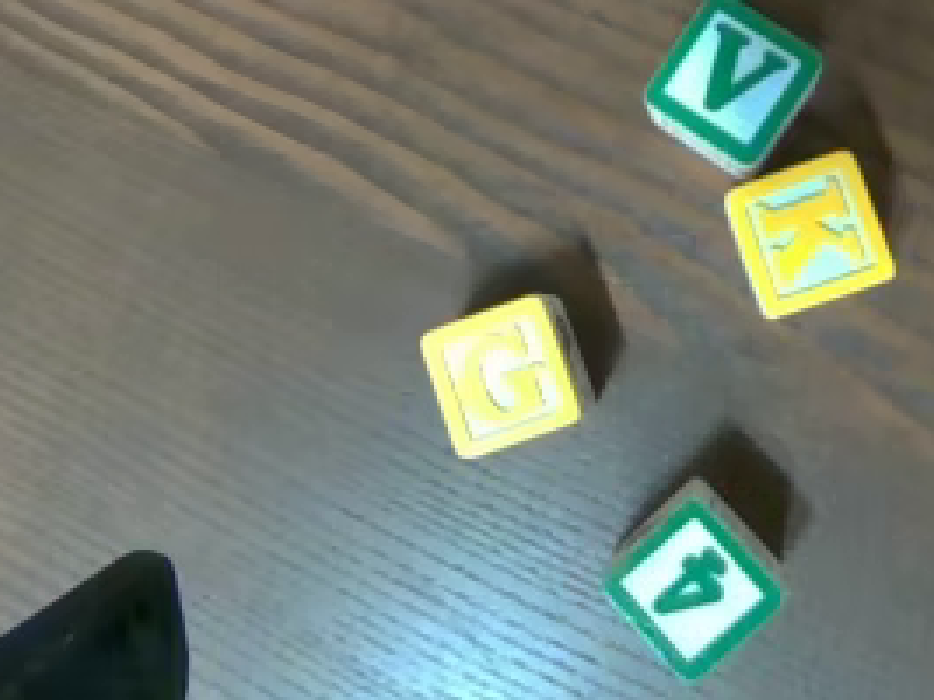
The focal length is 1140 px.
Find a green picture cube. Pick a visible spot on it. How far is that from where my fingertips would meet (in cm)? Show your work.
Where the fingertips would meet: pixel (553, 621), depth ≈ 9.5 cm
Green picture cube: pixel (739, 75), depth ≈ 25.5 cm
Ahead = object depth - fingertip depth = 25.5 - 9.5 = 16.0 cm
Right of the fingertips ≈ 4.0 cm
Down from the fingertips ≈ -6.6 cm
Distance = √(ahead² + right² + down²) = √(16.0² + 4.0² + (-6.6)²) = 17.8 cm
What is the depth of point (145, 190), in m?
0.305
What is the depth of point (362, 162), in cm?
29.7
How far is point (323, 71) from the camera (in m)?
0.301
